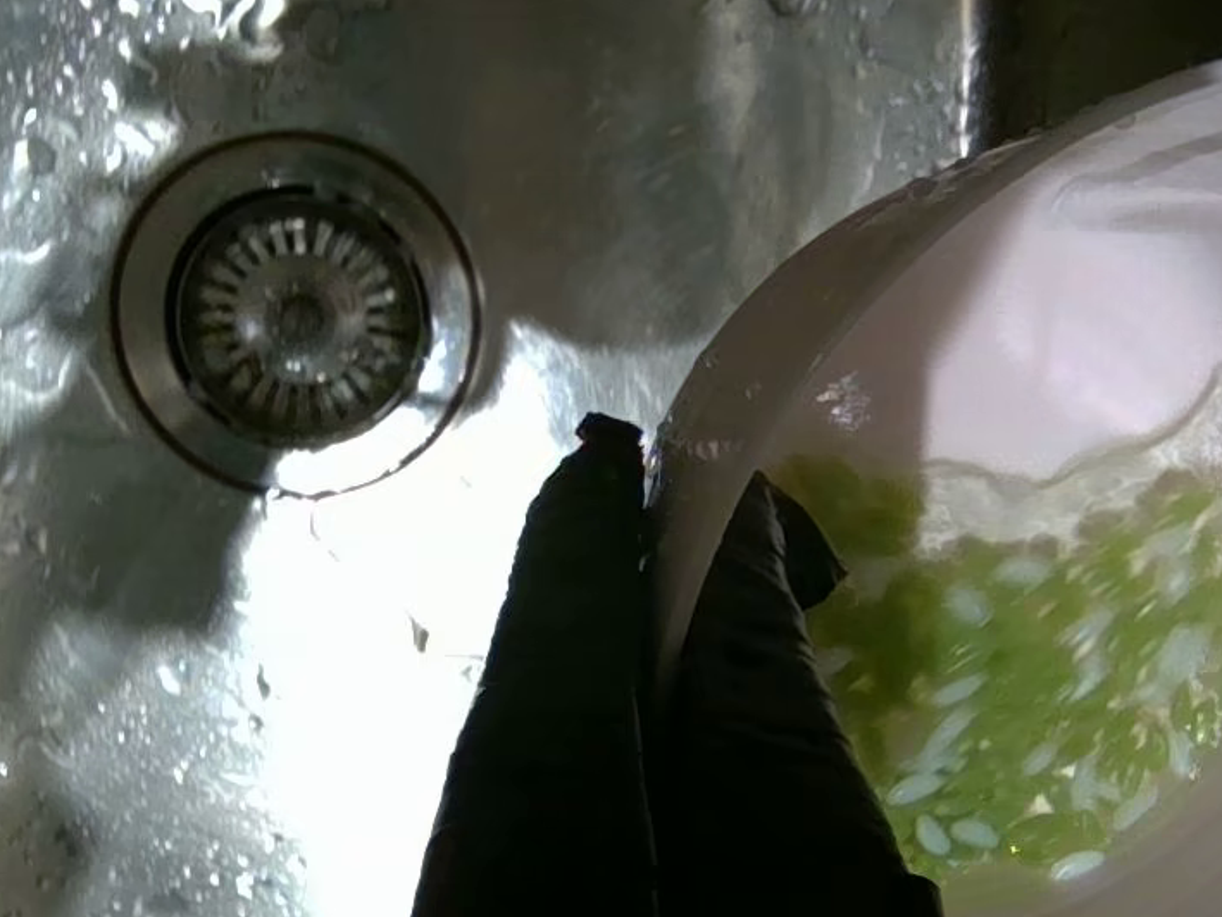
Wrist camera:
Give your best guess for how wide the drain at 293,283 is.
Options: 26 millimetres | 55 millimetres | 115 millimetres | 240 millimetres
115 millimetres
How far does the drain at 293,283 lie from the point of view of this shot?
Options: 361 millimetres | 157 millimetres | 238 millimetres | 548 millimetres
361 millimetres
